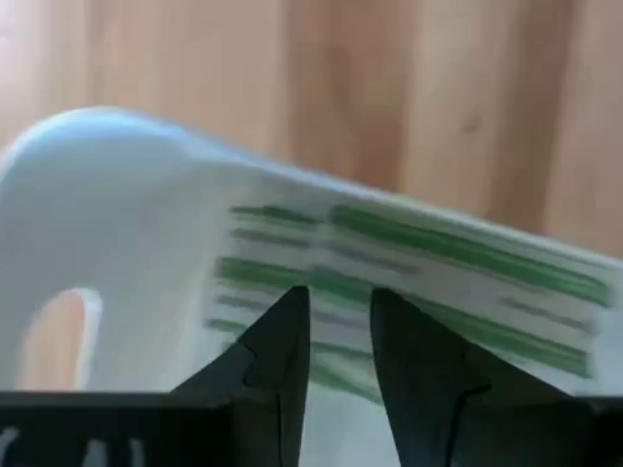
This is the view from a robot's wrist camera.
Query: From the camera, how far is the green-striped wrapped strip at (409, 265)? Use cm. Round it. Leave out the unit.
Result: 12
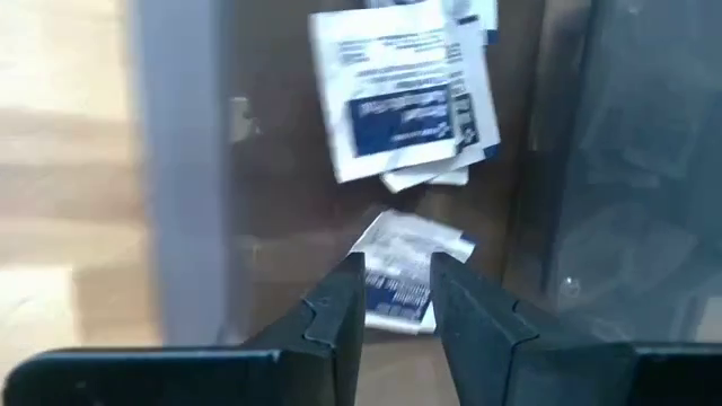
Query: From the camera, how far is the point at (496, 103)? Use cm. Round it. Leave out the unit.
Result: 15
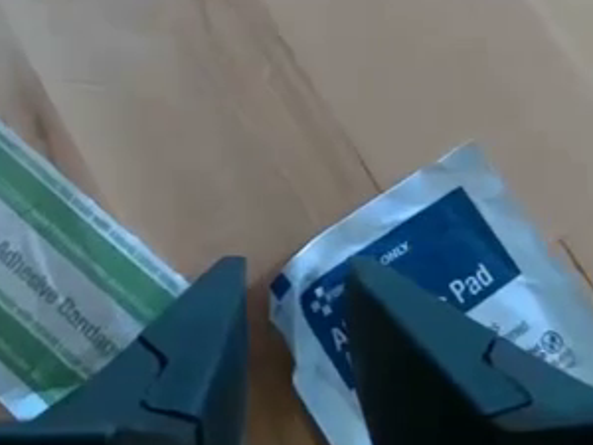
Query: From the camera, how far is the white pad packet at (487, 232)? Use cm. Round it. Leave out the unit.
Result: 12
